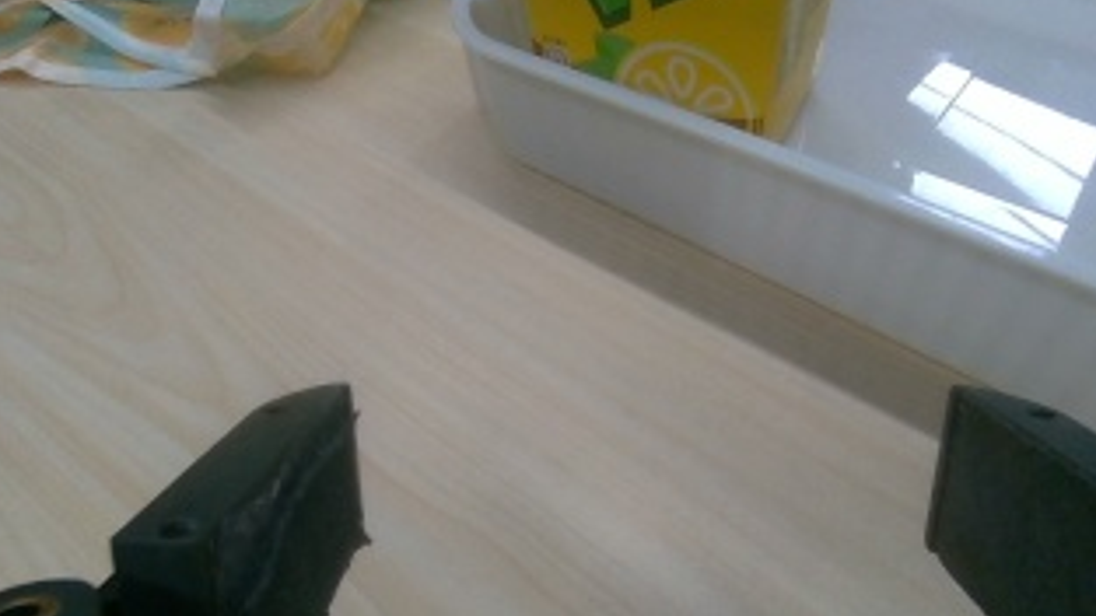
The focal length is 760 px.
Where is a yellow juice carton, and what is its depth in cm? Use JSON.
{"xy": [695, 26], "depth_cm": 16.4}
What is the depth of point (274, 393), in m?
0.17
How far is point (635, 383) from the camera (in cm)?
16.2
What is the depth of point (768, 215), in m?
0.16
